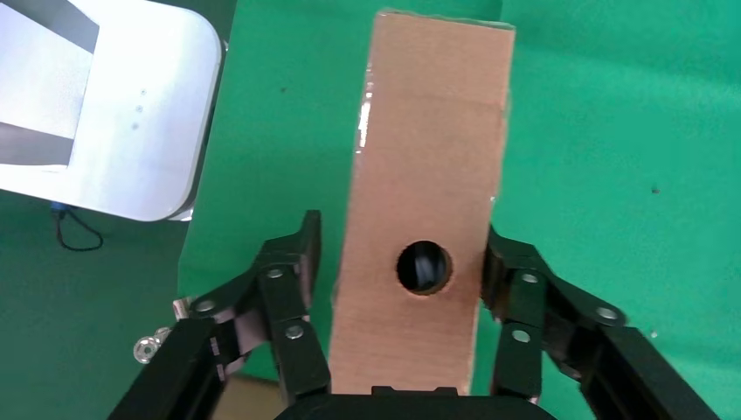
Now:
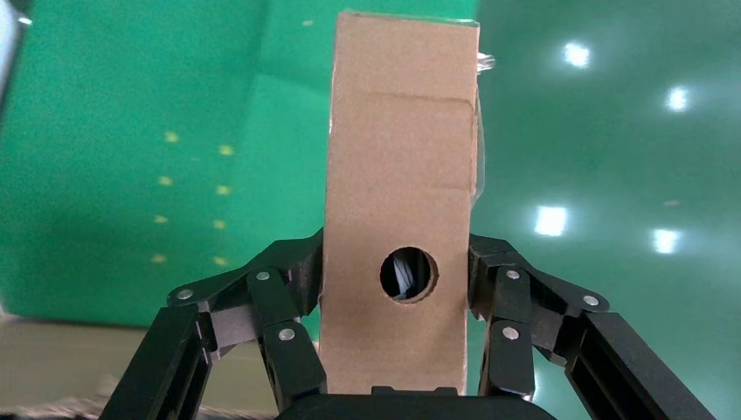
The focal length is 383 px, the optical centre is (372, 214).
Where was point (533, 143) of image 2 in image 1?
out of view
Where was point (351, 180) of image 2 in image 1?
moved
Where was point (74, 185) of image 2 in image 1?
[279, 207]
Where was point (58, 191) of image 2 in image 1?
[263, 215]
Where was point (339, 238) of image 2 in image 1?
moved
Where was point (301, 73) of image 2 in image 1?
[561, 29]
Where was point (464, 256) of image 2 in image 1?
moved
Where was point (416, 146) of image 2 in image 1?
moved
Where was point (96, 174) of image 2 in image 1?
[301, 193]
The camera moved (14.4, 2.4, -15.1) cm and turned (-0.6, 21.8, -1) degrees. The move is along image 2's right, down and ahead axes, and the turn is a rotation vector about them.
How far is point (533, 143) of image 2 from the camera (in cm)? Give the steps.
In image 1: out of view, so can't triangulate
Depth by eye ≈ 69.9 cm
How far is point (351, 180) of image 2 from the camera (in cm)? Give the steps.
In image 1: it moved, so can't triangulate
Depth by eye ≈ 13.2 cm
